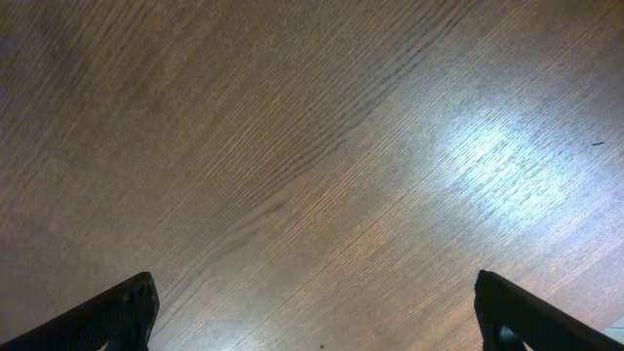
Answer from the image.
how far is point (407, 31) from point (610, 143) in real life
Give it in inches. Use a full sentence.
A string stretched from point (610, 143) to point (407, 31) would measure 8.4 inches.
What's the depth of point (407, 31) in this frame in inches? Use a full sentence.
In this image, the depth of point (407, 31) is roughly 9.4 inches.
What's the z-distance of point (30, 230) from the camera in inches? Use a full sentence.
From the viewpoint of this photo, point (30, 230) is 10.9 inches away.
